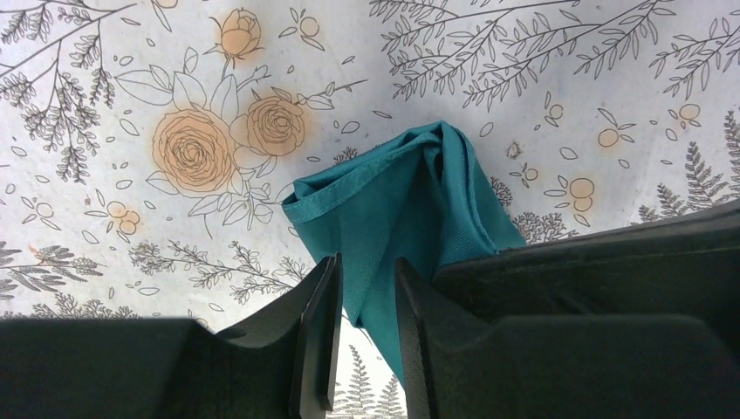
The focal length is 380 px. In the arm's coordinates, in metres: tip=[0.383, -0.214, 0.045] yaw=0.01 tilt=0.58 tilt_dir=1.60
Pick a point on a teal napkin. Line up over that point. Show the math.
Teal napkin: at (404, 202)
Going straight down, the gripper lands at: (366, 251)
Gap right in the image: about 0.015 m
Gap up in the image: about 0.021 m
Image right, in the arm's axes = (cos(yaw), sin(yaw)) = (cos(0.01), sin(0.01)) = (1.000, 0.010)
Image up, in the arm's axes = (-sin(yaw), cos(yaw)) = (-0.010, 1.000)
Move = gap right * image right + gap up * image up = 0.015 * (1.000, 0.010) + 0.021 * (-0.010, 1.000) = (0.015, 0.021) m
New position = tip + move = (0.383, -0.214) + (0.015, 0.021) = (0.398, -0.193) m
Length of the move = sqrt(0.015^2 + 0.021^2) = 0.026 m
Lined up to begin with (within 0.02 m)? 0.026 >= 0.02, so no
